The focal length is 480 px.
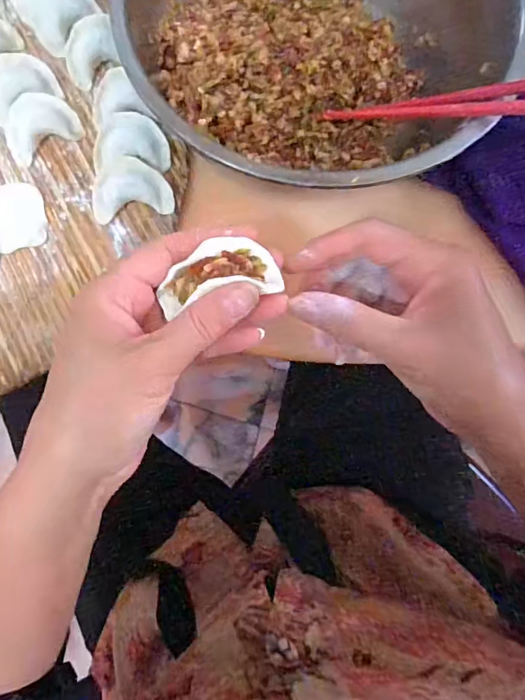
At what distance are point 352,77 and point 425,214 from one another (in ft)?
0.382

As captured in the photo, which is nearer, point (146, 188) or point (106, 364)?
point (106, 364)

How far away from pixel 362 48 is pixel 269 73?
0.074 meters

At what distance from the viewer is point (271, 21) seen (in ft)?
1.068

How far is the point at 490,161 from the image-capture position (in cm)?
34.5

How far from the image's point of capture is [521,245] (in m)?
0.362

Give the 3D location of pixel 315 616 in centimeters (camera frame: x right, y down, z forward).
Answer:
(2.8, 14.6, 29.9)

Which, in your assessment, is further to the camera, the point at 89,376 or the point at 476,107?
the point at 476,107

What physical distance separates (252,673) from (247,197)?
30.1 cm

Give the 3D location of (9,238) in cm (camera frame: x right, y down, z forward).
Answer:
(-18.4, -8.1, 32.0)

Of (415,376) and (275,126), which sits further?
(275,126)

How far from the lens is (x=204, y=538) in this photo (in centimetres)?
44.8

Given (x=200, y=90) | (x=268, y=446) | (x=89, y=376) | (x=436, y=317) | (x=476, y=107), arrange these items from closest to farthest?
(x=89, y=376) → (x=436, y=317) → (x=476, y=107) → (x=200, y=90) → (x=268, y=446)

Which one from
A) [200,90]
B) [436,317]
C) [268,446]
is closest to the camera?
[436,317]

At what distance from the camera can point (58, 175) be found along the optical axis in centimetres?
32.9

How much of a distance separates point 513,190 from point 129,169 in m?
0.276

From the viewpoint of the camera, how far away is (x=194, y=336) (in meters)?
0.217

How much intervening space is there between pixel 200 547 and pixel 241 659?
0.164m

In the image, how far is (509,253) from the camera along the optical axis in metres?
0.364

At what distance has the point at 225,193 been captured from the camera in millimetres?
362

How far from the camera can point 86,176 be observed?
0.329m

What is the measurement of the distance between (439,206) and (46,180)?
0.299 metres

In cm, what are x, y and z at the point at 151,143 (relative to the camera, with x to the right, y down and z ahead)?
(-8.0, -15.1, 32.1)
